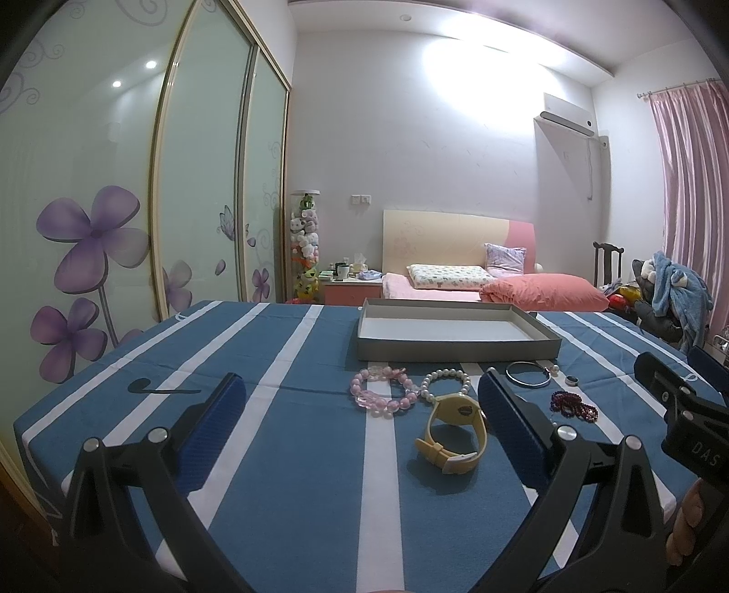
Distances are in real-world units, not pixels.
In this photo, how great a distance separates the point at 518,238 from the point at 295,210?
2027 millimetres

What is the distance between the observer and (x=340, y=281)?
218.6 centimetres

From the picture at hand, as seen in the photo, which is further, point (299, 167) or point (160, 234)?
point (299, 167)

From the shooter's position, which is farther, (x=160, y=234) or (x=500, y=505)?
(x=160, y=234)

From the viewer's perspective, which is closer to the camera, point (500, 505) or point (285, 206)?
point (500, 505)

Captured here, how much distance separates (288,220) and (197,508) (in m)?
2.40

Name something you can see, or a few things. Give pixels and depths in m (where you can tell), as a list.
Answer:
- yellow watch (456,434): 0.238 m
- pink bead bracelet (383,395)
- shallow grey tray (456,349): 0.370 m
- white pearl bracelet (444,383)

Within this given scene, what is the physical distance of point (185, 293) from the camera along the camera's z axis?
1.06 meters

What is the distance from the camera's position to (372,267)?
8.117 ft

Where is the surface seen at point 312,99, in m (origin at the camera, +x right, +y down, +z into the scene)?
(-0.477, -1.850, 2.111)

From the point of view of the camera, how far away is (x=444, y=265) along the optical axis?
2.38 metres

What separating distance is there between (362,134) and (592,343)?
240.5 cm

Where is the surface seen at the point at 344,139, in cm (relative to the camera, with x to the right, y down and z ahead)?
(-17.4, -140.6, 221.3)

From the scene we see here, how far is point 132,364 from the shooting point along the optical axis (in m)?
0.31

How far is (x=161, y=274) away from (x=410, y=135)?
7.387 feet

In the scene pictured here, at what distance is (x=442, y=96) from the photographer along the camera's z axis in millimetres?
2077

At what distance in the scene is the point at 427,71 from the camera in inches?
79.00

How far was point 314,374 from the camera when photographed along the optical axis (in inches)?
13.66
